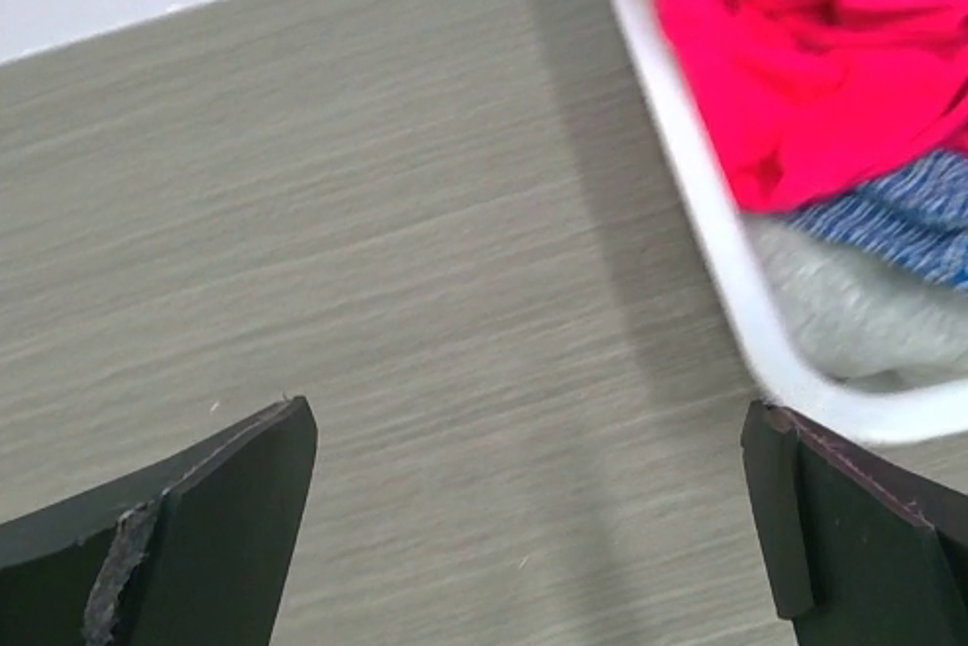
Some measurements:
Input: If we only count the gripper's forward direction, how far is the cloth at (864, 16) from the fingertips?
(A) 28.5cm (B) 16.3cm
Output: (B)
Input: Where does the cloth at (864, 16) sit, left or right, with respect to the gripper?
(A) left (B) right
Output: (B)
